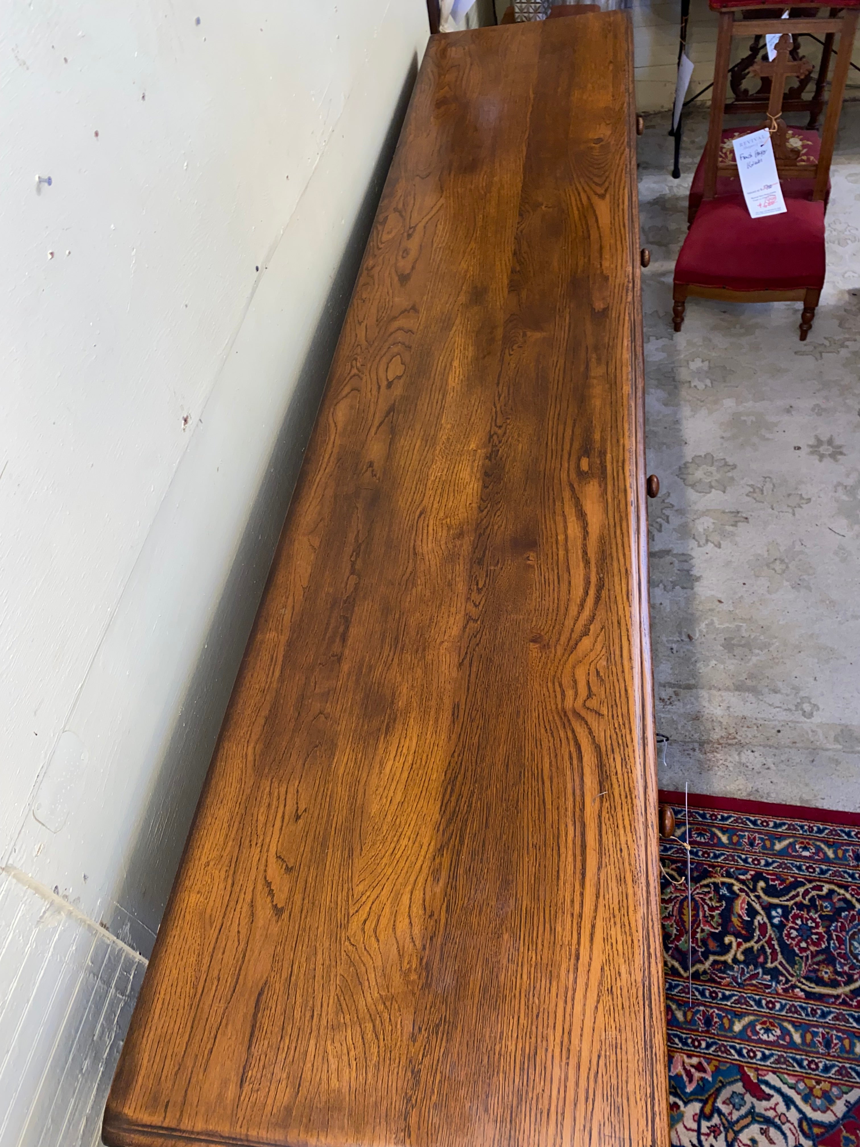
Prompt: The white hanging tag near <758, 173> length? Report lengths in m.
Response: 0.2

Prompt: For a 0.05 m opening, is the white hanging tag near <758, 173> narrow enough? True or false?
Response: False.

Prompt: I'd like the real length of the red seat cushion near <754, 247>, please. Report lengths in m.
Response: 0.4

